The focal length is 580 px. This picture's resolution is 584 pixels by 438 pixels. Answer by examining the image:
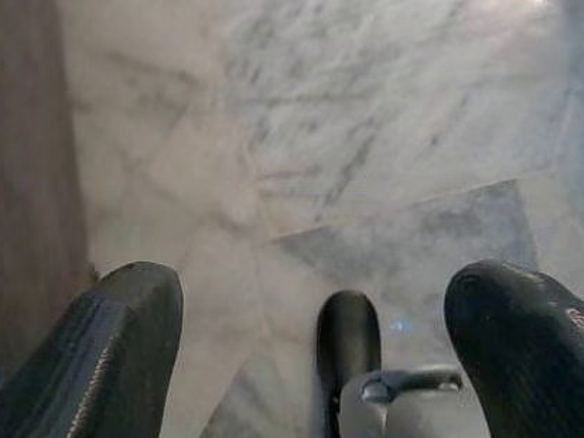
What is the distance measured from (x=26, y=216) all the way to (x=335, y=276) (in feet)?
1.227

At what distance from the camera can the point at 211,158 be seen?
26.61 inches

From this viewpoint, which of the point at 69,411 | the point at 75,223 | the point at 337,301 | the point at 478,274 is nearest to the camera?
the point at 69,411

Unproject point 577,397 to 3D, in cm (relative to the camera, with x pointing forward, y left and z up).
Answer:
(6.3, -3.2, -2.0)

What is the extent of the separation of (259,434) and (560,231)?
41.3 cm

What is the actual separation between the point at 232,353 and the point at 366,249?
0.643ft

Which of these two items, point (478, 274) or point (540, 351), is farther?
point (478, 274)

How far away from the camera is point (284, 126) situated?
67.6 cm

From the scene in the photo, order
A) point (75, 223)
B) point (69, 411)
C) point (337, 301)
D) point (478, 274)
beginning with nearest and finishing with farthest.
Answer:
point (69, 411) → point (478, 274) → point (75, 223) → point (337, 301)

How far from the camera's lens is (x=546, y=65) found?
0.670m

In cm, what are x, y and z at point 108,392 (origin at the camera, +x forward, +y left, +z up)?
(6.3, 2.1, -1.9)

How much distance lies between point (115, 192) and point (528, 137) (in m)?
0.483

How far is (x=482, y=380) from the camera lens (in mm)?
91

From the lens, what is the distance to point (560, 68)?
66.9 cm

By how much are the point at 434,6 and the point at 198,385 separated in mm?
519

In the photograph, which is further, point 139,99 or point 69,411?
point 139,99

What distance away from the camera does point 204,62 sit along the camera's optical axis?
2.251 ft

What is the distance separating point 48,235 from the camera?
0.401 m

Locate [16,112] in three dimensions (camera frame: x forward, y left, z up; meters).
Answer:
(0.380, 0.183, 0.071)

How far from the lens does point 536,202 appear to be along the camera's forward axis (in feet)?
2.154

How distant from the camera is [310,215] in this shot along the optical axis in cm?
66.6

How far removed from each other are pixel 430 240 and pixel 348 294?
0.112 meters

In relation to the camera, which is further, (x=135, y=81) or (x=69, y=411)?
(x=135, y=81)
